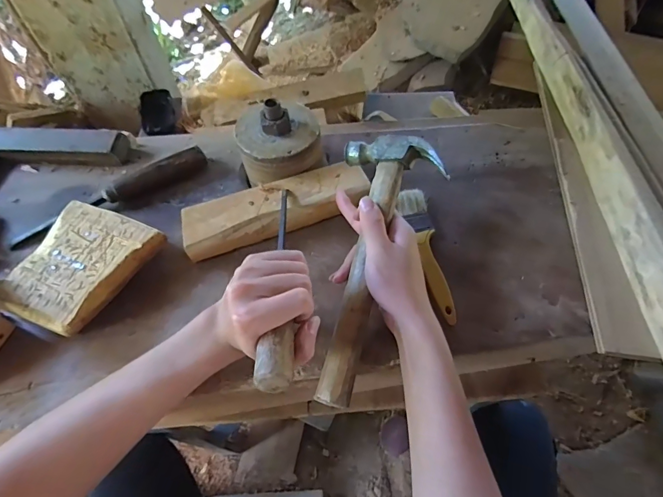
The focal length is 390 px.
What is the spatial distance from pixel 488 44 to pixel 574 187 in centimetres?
153.6

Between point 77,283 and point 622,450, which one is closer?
point 77,283

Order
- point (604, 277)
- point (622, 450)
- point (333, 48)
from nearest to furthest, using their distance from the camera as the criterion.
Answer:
point (604, 277)
point (622, 450)
point (333, 48)

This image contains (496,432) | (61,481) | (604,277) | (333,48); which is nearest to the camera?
(61,481)

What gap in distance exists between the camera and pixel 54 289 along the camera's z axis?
1.354 ft

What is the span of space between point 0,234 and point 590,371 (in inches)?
51.98

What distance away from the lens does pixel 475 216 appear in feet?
1.552

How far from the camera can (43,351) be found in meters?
0.429

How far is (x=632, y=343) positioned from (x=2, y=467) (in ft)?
1.804

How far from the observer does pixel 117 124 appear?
84.5cm

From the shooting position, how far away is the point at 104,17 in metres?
0.661

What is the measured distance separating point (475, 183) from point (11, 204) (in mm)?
592

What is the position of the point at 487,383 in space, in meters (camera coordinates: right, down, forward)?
(0.194, 0.166, 0.460)

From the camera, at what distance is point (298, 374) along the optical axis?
0.391m

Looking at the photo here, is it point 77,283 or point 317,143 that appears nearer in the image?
point 77,283

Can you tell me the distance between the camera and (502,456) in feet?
1.736

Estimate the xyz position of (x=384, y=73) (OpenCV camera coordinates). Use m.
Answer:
(0.220, -0.707, 1.552)

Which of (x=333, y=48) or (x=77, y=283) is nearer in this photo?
(x=77, y=283)

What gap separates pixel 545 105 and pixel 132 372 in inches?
25.19

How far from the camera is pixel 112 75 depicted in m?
0.749

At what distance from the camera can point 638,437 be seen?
0.931m

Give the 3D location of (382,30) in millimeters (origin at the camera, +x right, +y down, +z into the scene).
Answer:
(220, -914, 1612)

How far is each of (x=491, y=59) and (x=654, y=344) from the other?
172.4 centimetres
